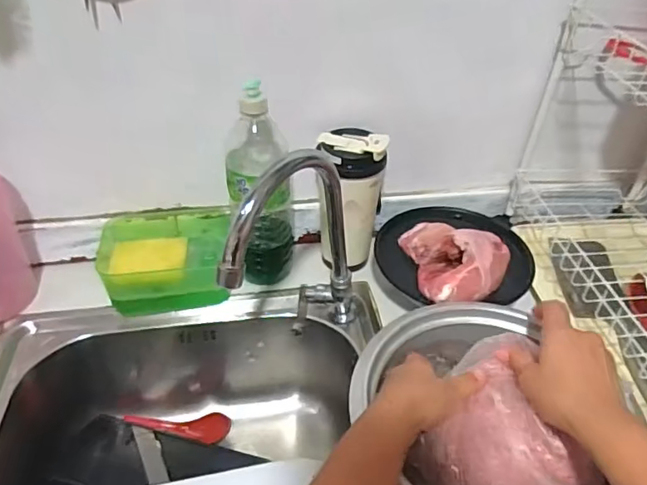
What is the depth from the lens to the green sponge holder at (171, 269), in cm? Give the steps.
Edge pixels: (95, 258), (221, 258)
True span across the line of sight ≈ 16.6 cm
Span in the image = 221 - 95 = 126 px
Focal length ≈ 530 px
Distance from the camera = focal length * true span / span in the image = 530 * 16.6 / 126 = 69.8 cm
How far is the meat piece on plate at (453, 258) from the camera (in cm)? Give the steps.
Edge pixels: (401, 248), (508, 248)
True span across the line of sight ≈ 12.7 cm
Span in the image = 508 - 401 = 107 px
Distance from the camera = focal length * true span / span in the image = 530 * 12.7 / 107 = 62.9 cm
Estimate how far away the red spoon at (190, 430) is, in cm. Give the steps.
Edge pixels: (124, 422), (230, 418)
True span across the line of sight ≈ 14.4 cm
Span in the image = sqrt((230 - 124)^2 + (422 - 418)^2) = 106 px
Distance from the camera = focal length * true span / span in the image = 530 * 14.4 / 106 = 72.0 cm
